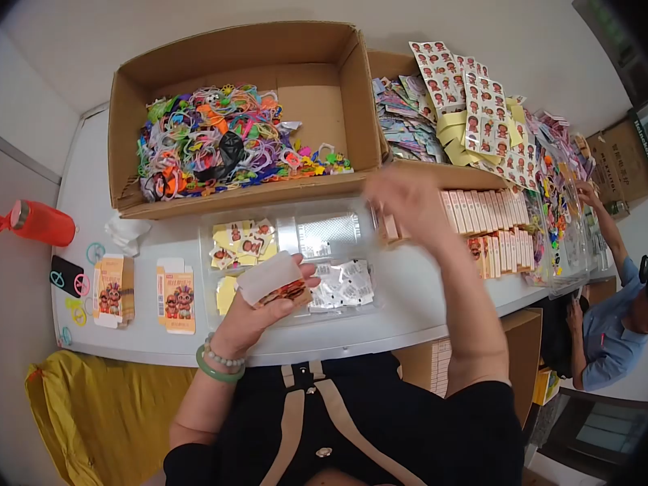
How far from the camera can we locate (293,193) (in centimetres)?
34.9

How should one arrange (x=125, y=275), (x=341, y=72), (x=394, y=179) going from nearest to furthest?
(x=394, y=179) → (x=125, y=275) → (x=341, y=72)

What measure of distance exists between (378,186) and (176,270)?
39.4 centimetres

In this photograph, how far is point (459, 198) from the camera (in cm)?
45.9

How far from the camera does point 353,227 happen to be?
486 millimetres

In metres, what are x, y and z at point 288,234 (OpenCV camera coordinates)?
(-0.060, -0.014, 0.425)

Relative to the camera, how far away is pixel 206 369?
0.288m

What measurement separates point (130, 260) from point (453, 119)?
715mm

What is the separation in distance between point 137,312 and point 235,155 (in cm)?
37.0

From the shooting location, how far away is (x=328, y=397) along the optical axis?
27.9cm

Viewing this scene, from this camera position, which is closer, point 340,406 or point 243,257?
point 340,406

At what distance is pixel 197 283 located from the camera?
16.58 inches

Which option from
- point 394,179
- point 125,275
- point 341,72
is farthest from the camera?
point 341,72

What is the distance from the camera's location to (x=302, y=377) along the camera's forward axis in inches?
14.61

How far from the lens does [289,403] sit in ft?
0.863

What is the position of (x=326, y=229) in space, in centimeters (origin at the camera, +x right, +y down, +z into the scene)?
(0.4, -2.6, 47.7)

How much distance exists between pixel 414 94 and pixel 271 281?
0.514m

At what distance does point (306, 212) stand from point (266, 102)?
0.238 metres

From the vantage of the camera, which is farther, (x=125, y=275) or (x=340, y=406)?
(x=125, y=275)

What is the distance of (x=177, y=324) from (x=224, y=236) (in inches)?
7.79

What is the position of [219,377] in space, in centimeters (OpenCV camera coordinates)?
(-14.4, 19.1, 29.1)

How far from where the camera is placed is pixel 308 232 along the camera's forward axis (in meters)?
0.470
